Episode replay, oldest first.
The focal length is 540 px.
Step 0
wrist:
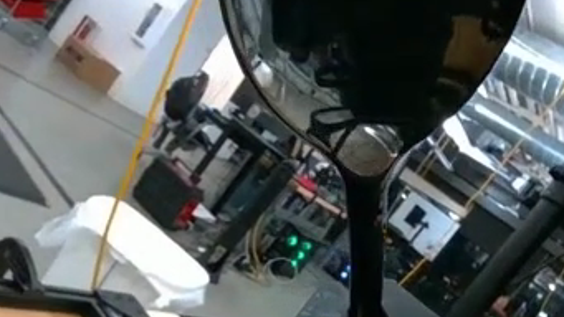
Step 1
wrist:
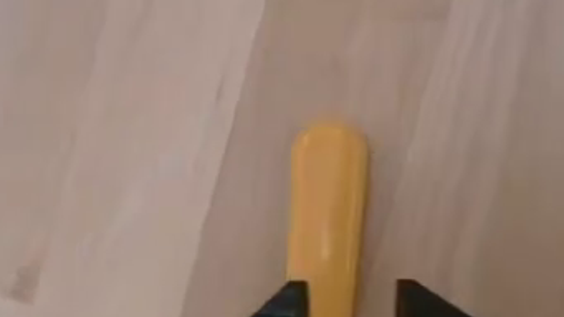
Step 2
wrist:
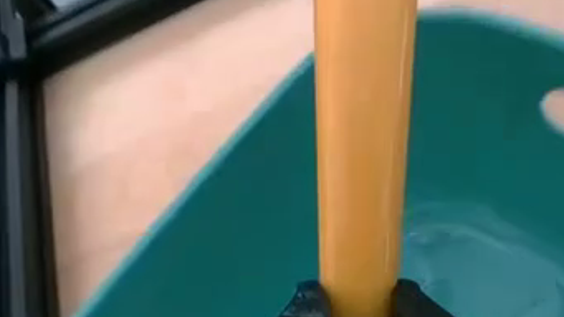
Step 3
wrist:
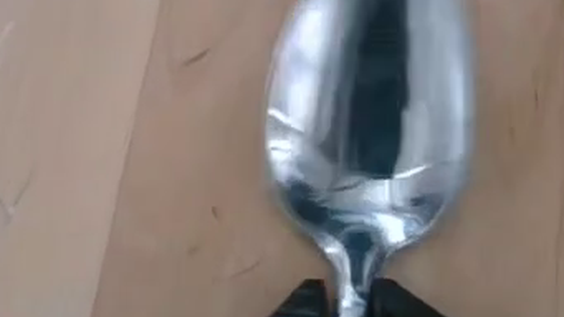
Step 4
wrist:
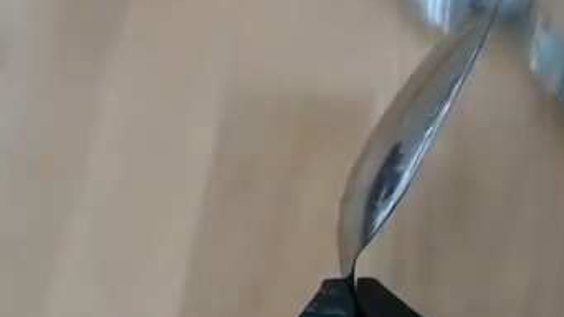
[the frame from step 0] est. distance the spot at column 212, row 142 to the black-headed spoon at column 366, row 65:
4.3 m
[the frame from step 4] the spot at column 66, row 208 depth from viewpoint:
0.2 m
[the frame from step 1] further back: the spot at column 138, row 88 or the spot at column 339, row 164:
The spot at column 138, row 88
